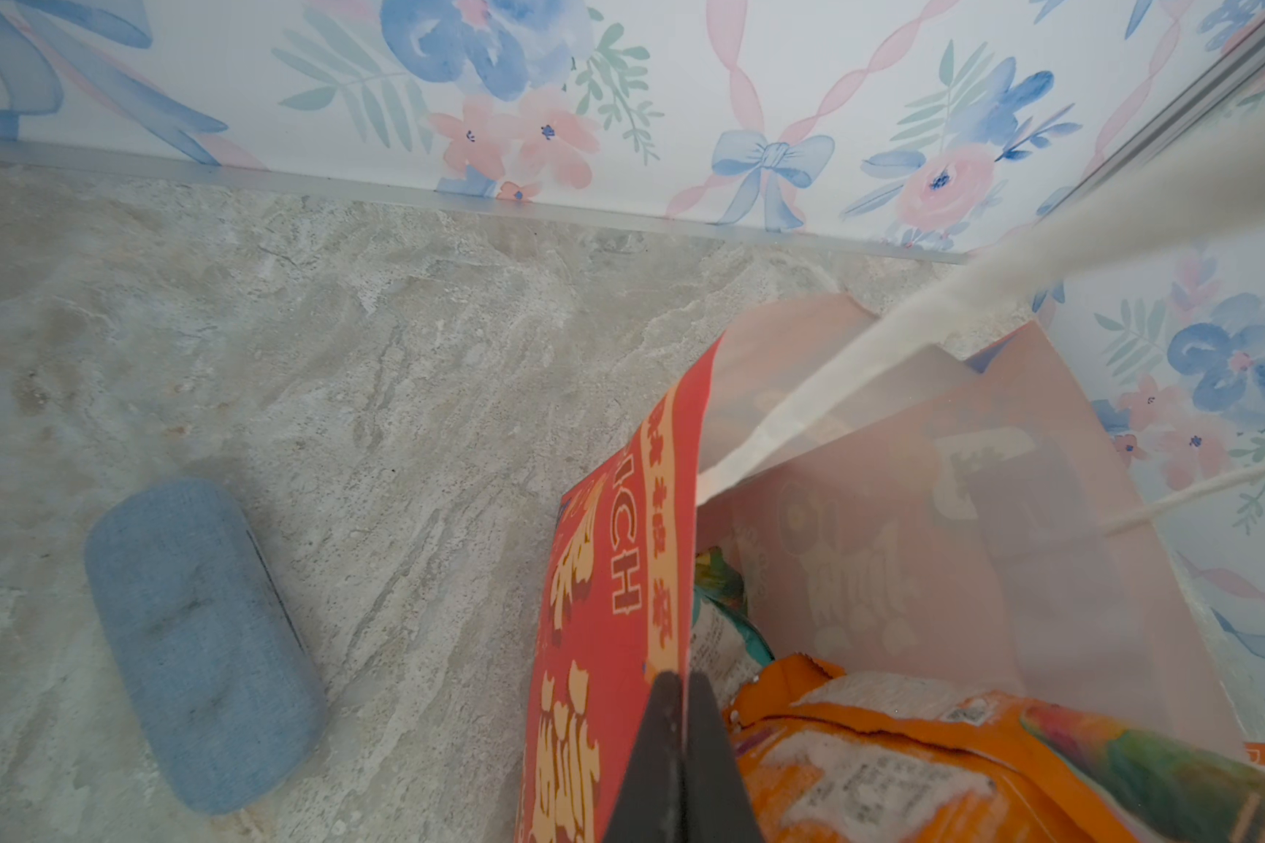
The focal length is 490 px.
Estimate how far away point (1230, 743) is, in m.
0.15
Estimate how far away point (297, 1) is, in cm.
33.2
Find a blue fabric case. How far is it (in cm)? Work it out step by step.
Location: (199, 631)
Edges: (134, 496), (270, 790)
Apparent size = √((270 - 134)² + (790 - 496)²) = 324 px
Actual size ≈ 15.7 cm
Distance = focal length · actual size / apparent size = 490 · 15.7 / 324 = 23.7 cm
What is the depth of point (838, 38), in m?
0.45
